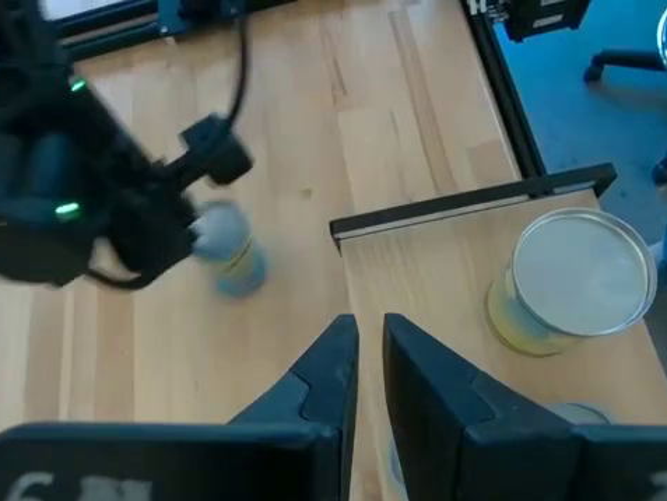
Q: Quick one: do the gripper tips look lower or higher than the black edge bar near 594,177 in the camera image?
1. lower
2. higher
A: 1. lower
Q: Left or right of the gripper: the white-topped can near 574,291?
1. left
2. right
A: 2. right
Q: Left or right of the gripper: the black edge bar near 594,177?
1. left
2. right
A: 2. right
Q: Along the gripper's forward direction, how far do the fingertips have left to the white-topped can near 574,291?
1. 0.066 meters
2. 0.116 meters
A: 2. 0.116 meters
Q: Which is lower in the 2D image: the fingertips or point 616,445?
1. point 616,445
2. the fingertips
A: 1. point 616,445
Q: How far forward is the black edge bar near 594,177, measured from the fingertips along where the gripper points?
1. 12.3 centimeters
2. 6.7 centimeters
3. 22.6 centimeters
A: 3. 22.6 centimeters
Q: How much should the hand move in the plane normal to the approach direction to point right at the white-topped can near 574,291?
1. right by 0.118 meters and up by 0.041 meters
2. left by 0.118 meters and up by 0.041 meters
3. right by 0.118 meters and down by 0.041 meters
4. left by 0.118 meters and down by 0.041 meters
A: 3. right by 0.118 meters and down by 0.041 meters
